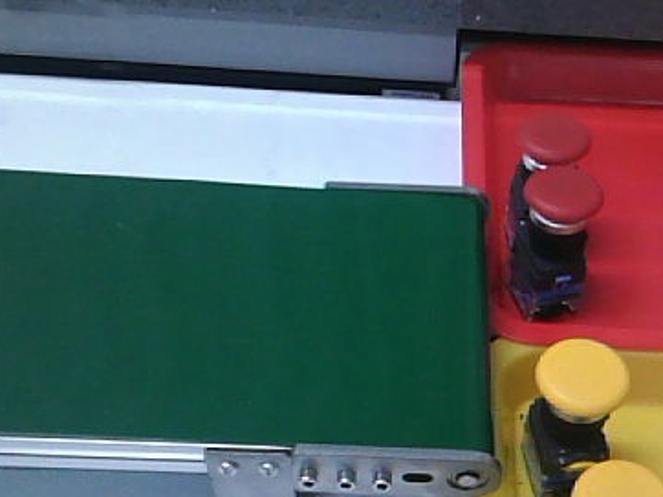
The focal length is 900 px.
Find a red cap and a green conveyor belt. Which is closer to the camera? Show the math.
Red cap: pixel (550, 138), depth ≈ 44.8 cm
Green conveyor belt: pixel (17, 303), depth ≈ 37.8 cm
Comparison: 37.8 < 44.8
Answer: green conveyor belt
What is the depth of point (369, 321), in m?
0.38
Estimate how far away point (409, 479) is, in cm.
34.8
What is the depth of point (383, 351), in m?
0.37
